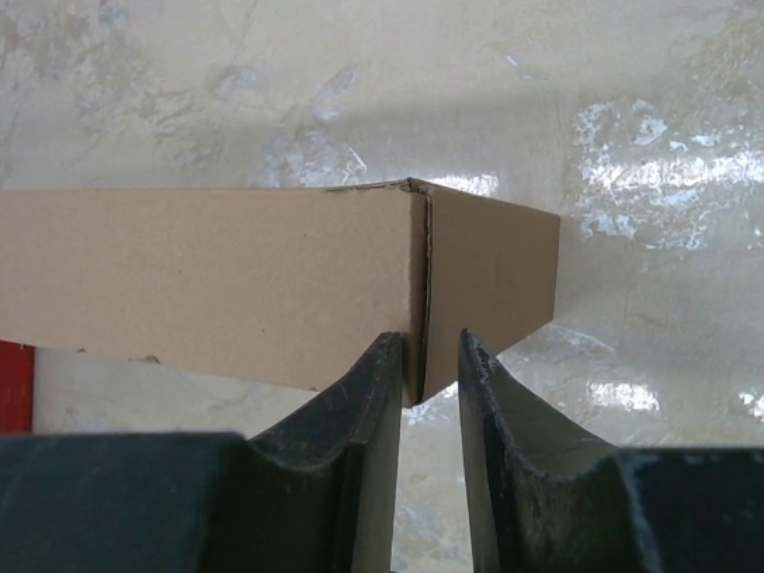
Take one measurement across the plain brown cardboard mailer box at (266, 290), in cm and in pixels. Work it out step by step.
True size: about 5.8 cm
Edges: (266, 190), (266, 381)
Apparent size = 381 - 190 = 191 px
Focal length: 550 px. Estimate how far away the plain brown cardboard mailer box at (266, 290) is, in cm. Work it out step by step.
Distance from the camera = focal length * true size / apparent size = 550 * 5.8 / 191 = 16.7 cm
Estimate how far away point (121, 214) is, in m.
0.19
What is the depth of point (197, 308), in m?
0.18
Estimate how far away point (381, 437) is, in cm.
10.1
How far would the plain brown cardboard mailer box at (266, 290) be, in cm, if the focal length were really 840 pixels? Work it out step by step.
Distance from the camera = focal length * true size / apparent size = 840 * 5.8 / 191 = 25.5 cm
